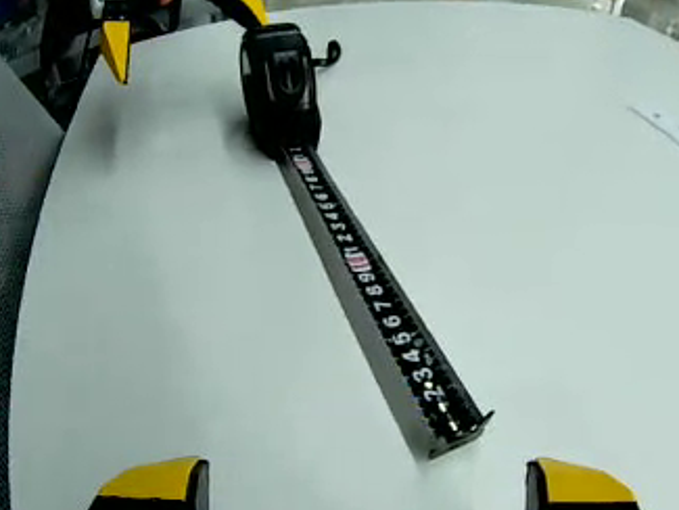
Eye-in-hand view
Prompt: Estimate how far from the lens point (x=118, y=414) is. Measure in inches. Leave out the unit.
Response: 6.7

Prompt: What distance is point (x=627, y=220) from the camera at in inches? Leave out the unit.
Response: 9.7

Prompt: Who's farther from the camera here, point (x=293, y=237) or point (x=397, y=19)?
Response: point (x=397, y=19)

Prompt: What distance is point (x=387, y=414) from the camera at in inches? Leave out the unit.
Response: 6.7

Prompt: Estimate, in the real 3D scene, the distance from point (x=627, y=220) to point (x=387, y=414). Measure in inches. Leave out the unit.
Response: 8.1

